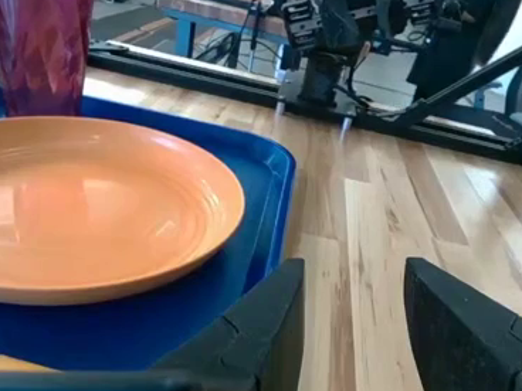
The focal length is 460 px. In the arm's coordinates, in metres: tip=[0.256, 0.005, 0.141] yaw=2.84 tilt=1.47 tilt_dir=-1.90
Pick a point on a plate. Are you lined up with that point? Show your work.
Plate: pixel (46, 218)
Where the gripper would land if lowered vertically: below the picture
Error right in the picture ≈ -0.188 m
Error up in the picture ≈ 0.210 m
Picture right, in the arm's axes = (cos(yaw), sin(yaw)) = (cos(2.84), sin(2.84)) = (-0.955, 0.297)
Picture up, in the arm's axes = (-sin(yaw), cos(yaw)) = (-0.297, -0.955)
Move = error right × picture right + error up × picture up = -0.188 × (-0.955, 0.297) + 0.210 × (-0.297, -0.955) = (0.117, -0.256) m
Target = tip + move = (0.256, 0.005) + (0.117, -0.256) = (0.373, -0.251) m
Length of the move = √(0.117² + (-0.256)²) = 0.281 m
Lined up (within 0.02 m)? 0.281 ≥ 0.02, so no
